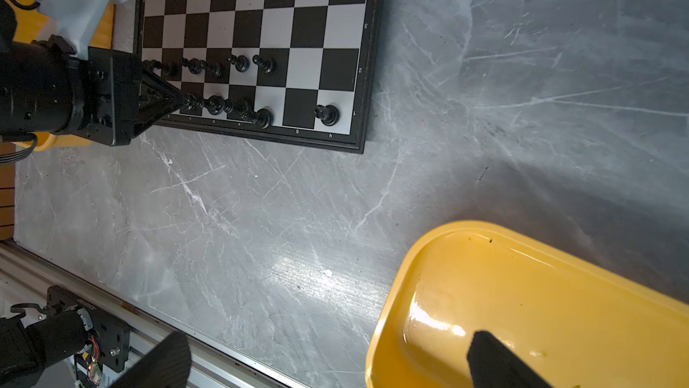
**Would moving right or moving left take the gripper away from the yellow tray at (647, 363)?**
left

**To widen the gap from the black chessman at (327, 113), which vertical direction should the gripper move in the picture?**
down

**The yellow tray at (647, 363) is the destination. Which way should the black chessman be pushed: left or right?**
right

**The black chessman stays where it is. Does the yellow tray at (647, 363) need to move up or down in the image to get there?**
up

